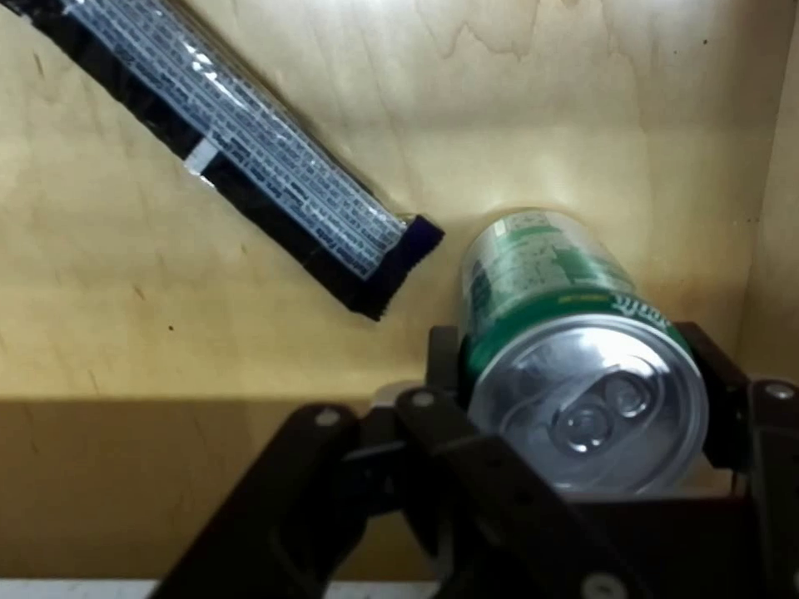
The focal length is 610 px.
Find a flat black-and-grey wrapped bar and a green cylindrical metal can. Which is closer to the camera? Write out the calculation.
Flat black-and-grey wrapped bar: at (240, 141), depth ≈ 19.3 cm
Green cylindrical metal can: at (576, 358), depth ≈ 13.2 cm
Compare the depths: 13.2 < 19.3
Closer to the camera: green cylindrical metal can
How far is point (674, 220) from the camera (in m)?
0.23
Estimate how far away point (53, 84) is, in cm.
21.0
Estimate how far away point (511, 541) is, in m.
0.08
